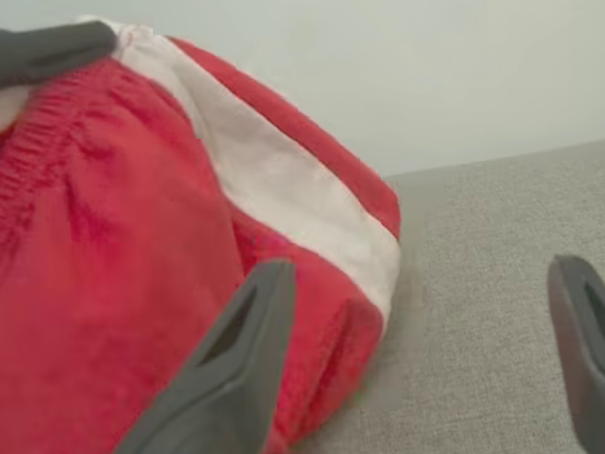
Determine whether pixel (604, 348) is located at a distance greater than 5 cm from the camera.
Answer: Yes
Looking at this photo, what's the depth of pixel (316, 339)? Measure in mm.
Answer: Approximately 216 mm
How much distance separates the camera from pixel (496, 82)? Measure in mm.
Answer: Approximately 536 mm
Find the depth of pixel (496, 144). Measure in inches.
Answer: Approximately 22.2 in
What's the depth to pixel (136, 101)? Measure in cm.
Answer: Approximately 18.2 cm
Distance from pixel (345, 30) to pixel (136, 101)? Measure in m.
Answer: Approximately 0.382 m
